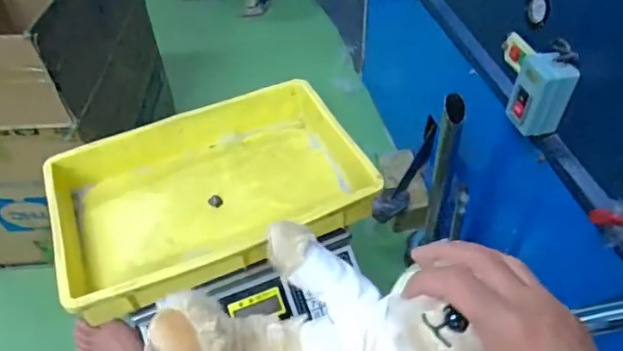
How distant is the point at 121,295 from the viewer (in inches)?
19.95

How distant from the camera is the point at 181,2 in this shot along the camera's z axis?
6.882 ft

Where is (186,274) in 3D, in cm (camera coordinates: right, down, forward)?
(-13.3, 10.6, 54.4)

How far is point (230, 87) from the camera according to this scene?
1542mm

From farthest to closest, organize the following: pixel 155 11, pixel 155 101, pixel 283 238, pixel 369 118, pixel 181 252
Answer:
pixel 155 11 → pixel 369 118 → pixel 155 101 → pixel 181 252 → pixel 283 238

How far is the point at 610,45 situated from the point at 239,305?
20.94 inches

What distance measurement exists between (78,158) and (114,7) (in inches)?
20.64

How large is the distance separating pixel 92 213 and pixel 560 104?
24.62 inches

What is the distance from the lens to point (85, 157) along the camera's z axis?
2.165 ft

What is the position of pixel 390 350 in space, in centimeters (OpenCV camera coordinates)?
(5.3, 11.8, 34.5)

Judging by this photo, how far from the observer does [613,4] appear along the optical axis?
0.590m

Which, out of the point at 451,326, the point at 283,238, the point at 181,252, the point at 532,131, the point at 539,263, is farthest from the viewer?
the point at 539,263

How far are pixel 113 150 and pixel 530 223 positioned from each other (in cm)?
77.9

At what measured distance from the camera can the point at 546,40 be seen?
715 mm

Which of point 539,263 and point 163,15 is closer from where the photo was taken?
point 539,263

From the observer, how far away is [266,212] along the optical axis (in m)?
0.642

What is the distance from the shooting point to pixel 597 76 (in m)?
0.634

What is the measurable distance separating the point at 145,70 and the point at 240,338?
3.284 ft

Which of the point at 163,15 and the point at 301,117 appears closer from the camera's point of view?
the point at 301,117

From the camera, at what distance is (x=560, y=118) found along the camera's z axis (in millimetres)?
694

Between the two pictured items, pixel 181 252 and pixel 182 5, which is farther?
pixel 182 5

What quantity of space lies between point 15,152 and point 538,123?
0.904 m

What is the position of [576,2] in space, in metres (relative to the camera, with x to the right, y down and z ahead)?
(0.332, -0.218, 0.643)
